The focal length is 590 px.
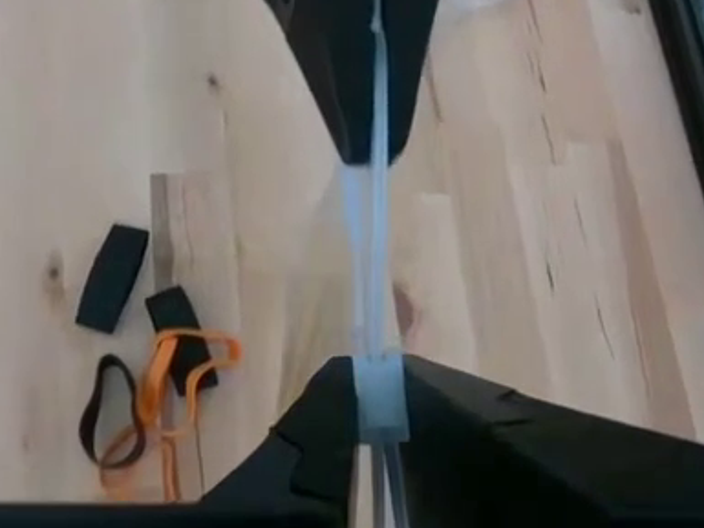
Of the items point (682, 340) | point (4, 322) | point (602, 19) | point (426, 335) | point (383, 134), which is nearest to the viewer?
point (383, 134)

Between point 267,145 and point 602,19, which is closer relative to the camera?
point 267,145

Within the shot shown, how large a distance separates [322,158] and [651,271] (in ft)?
0.723

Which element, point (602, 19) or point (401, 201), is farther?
point (602, 19)

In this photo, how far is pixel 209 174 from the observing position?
33.0cm

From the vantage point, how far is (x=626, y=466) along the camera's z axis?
0.054 m

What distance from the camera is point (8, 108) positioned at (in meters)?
0.311

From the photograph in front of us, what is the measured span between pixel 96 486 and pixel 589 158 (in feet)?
1.156

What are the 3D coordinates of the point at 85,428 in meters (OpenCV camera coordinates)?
(-0.128, 0.079, 0.274)

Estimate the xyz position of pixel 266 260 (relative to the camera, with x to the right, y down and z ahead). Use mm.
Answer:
(-48, -2, 325)

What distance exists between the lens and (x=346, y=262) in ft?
1.104

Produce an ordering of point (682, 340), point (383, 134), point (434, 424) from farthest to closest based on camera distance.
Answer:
point (682, 340)
point (383, 134)
point (434, 424)

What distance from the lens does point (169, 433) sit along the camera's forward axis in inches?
11.25

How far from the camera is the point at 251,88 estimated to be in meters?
0.352

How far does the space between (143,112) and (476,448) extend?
0.314 metres

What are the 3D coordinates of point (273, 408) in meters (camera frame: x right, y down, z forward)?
(-0.041, 0.075, 0.304)

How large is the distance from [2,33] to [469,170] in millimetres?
283

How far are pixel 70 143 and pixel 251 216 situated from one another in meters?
0.107

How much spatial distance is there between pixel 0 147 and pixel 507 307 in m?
0.297

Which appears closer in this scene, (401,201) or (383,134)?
(383,134)

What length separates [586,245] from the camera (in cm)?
38.1

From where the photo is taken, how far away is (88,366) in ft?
0.939

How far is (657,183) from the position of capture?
40.9 centimetres
